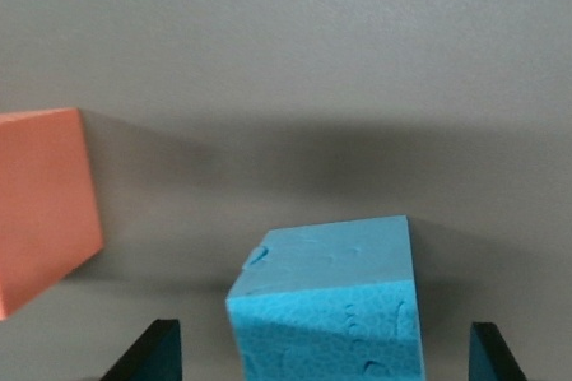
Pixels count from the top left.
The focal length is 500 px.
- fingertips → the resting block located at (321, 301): 1.0 inches
